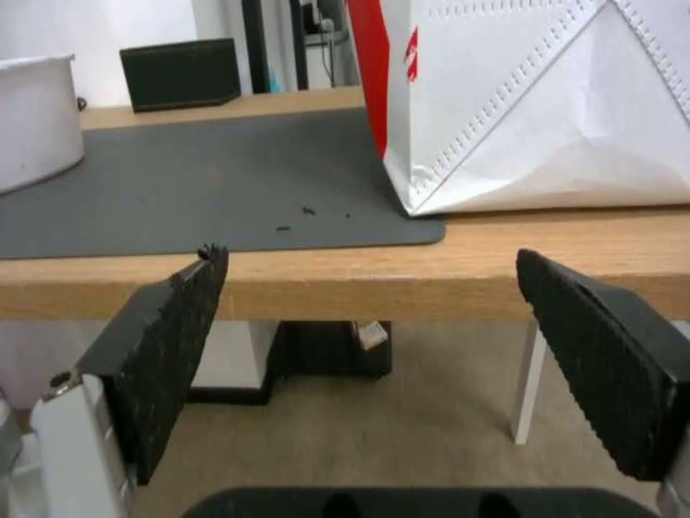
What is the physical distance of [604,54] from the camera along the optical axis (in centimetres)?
20.4

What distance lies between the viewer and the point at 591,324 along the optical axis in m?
0.088

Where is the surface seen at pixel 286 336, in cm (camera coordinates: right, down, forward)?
(-23.8, 23.5, 137.5)

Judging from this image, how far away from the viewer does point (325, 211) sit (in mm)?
279

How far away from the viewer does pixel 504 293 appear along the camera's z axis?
198mm

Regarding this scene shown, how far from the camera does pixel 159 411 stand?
0.085 m

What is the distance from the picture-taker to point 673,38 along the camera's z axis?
20.0cm

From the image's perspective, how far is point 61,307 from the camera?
9.96 inches

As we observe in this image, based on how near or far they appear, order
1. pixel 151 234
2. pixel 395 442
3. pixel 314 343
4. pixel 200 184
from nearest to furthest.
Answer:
pixel 151 234, pixel 200 184, pixel 395 442, pixel 314 343

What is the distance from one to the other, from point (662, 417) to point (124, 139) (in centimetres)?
66.5

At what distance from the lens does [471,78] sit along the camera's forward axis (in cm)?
21.6

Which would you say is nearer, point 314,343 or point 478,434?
point 478,434

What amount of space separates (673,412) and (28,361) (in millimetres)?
1654

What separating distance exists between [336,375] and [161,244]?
108.3cm

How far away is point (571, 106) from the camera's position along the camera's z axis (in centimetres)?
21.3

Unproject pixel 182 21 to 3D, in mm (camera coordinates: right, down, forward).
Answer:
(-388, -415, 813)

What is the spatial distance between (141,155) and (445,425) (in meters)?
1.017

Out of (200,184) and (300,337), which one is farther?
(300,337)

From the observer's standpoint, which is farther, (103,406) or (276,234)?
(276,234)

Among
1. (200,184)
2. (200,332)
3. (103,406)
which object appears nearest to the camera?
(103,406)

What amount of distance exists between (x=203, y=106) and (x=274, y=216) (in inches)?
22.18

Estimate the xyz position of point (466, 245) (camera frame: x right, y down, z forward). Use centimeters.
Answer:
(7.6, -0.5, 22.1)

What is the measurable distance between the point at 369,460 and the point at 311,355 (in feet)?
1.207
